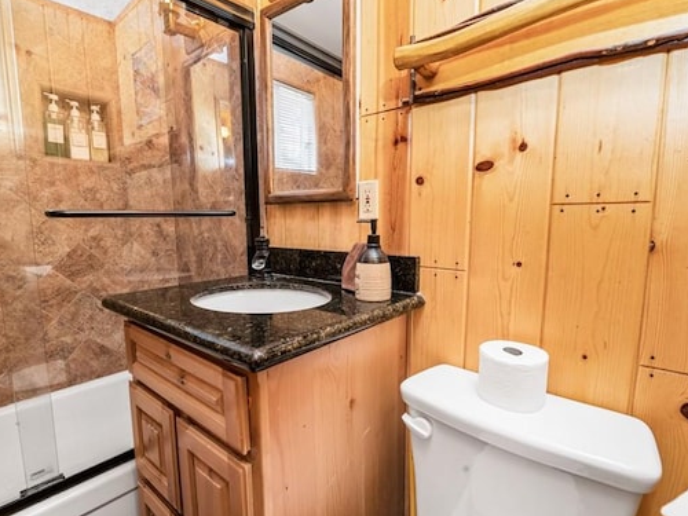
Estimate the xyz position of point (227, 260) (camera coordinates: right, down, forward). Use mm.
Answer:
(-472, 13, 1435)

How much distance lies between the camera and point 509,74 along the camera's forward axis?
75 centimetres

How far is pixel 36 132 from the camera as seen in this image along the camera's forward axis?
1.51m

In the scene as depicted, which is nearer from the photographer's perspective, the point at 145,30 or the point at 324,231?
the point at 324,231

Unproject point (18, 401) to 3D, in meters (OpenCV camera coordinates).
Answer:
(-1.26, 0.55, 1.36)

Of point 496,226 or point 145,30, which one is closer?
point 496,226

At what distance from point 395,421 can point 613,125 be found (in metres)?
0.84

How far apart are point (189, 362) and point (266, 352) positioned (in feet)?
0.89

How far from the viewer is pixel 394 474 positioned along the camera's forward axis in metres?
0.97

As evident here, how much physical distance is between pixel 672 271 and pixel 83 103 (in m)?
2.15

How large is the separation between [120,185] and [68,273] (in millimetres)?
472

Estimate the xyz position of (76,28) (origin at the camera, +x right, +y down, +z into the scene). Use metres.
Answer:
(-1.18, -1.01, 1.57)

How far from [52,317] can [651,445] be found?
6.81ft

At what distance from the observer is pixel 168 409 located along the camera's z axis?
830mm

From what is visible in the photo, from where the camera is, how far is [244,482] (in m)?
0.64

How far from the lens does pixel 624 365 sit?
0.67 m

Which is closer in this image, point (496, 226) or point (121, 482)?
point (496, 226)

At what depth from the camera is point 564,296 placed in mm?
718

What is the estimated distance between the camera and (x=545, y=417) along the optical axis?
0.64m

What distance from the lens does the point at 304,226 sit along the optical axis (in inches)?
47.4

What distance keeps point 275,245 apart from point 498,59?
34.6 inches

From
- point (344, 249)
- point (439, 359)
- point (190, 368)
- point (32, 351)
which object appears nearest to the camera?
point (190, 368)

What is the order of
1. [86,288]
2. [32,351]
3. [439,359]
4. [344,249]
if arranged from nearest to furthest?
1. [439,359]
2. [344,249]
3. [32,351]
4. [86,288]
